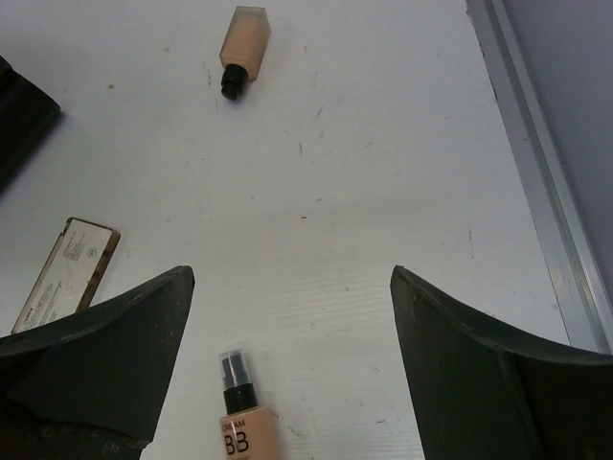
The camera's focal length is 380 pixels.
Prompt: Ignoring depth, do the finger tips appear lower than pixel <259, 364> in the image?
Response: no

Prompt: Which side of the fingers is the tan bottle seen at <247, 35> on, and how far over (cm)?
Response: 5.3 cm left

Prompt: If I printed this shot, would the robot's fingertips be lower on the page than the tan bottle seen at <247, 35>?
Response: yes

